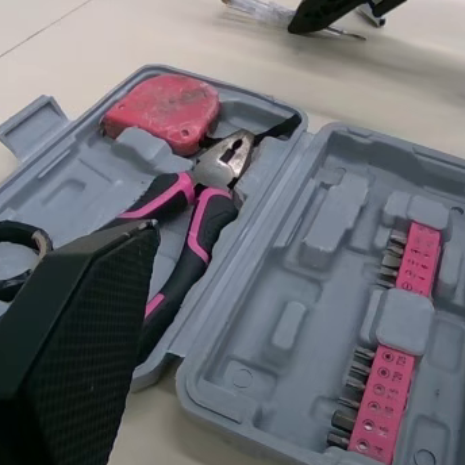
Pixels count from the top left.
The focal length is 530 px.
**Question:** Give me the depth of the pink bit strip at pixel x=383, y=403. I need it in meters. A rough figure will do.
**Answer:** 0.20

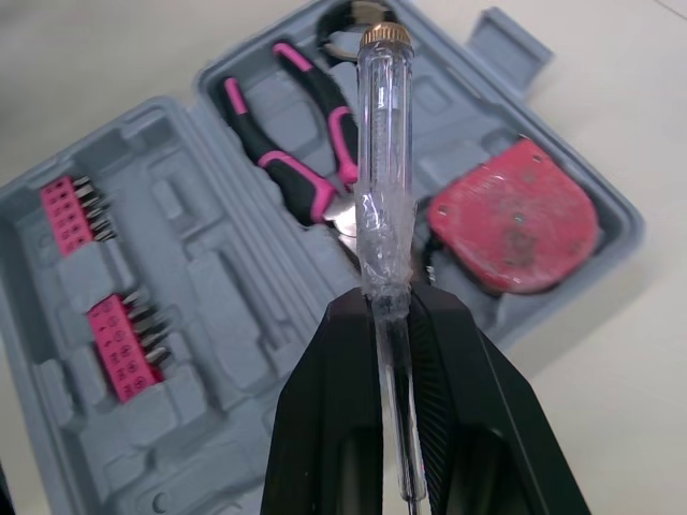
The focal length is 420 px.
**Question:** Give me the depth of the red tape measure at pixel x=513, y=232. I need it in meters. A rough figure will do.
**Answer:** 0.16

